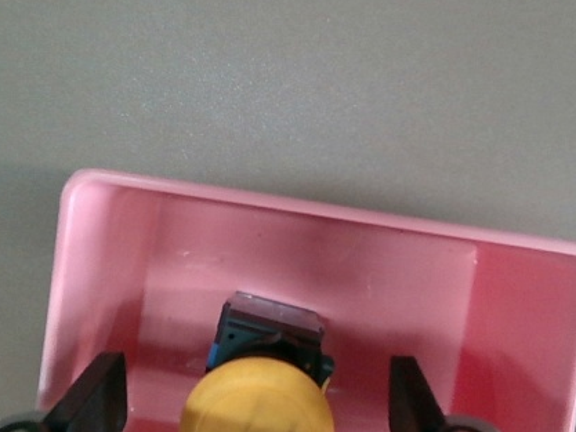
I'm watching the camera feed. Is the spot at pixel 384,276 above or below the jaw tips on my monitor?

Above

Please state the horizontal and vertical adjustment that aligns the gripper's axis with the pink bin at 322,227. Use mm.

Right by 21 millimeters / up by 37 millimeters

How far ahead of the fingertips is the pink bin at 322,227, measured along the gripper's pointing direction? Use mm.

About 48 millimeters

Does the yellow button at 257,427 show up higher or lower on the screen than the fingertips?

Lower

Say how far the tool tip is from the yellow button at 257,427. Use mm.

About 35 millimeters

